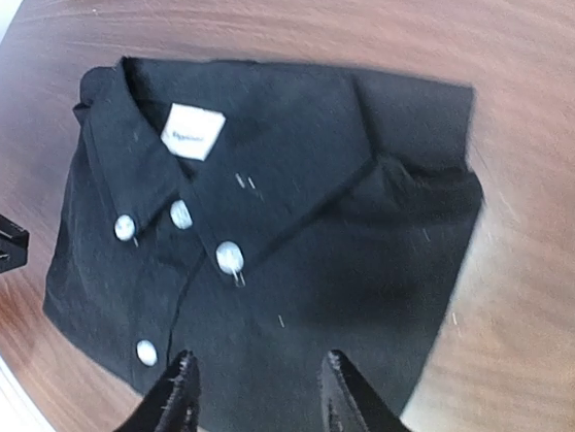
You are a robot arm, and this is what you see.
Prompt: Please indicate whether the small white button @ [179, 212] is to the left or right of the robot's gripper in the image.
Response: left

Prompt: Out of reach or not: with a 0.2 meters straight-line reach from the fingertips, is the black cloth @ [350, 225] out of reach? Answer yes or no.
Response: no

